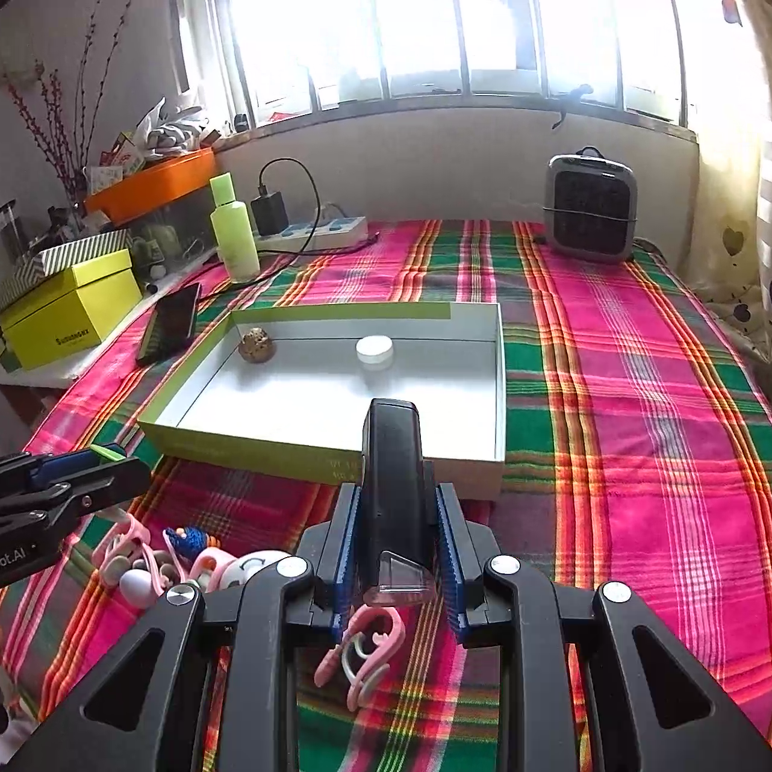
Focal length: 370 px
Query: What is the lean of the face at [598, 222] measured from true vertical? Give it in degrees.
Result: About 3 degrees.
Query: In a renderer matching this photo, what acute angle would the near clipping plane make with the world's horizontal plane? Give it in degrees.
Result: About 49 degrees.
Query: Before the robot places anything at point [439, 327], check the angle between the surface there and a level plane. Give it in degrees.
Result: About 85 degrees.
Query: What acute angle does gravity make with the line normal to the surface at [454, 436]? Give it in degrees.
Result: About 1 degree.
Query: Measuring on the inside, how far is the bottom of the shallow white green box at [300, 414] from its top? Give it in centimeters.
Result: About 3.5 centimetres.
